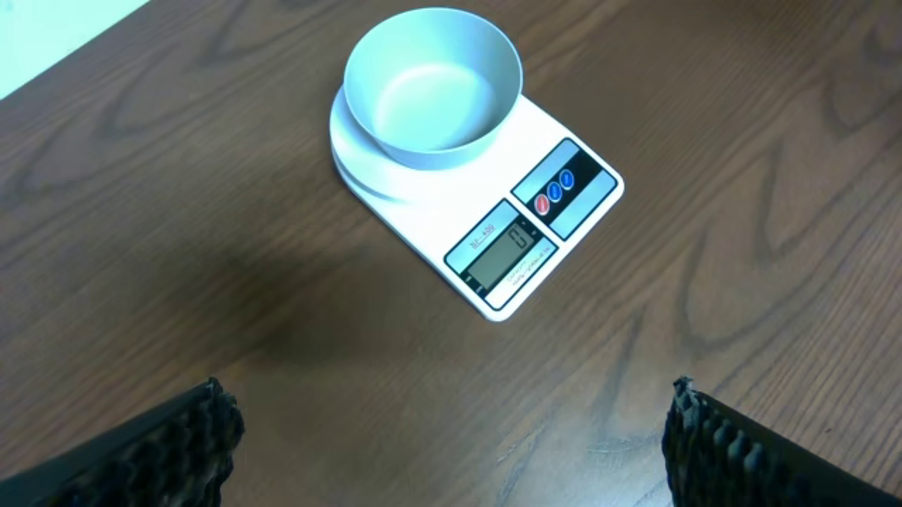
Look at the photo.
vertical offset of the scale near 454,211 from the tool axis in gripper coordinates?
down: 5.0 cm

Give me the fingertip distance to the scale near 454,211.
25.2 cm

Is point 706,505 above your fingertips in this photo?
no

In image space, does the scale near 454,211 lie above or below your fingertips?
above

